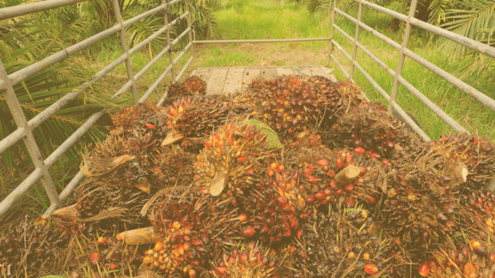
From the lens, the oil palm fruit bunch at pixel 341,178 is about one hundred eighty-two centimetres away.
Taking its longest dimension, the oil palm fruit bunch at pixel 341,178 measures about thirty-eight centimetres.
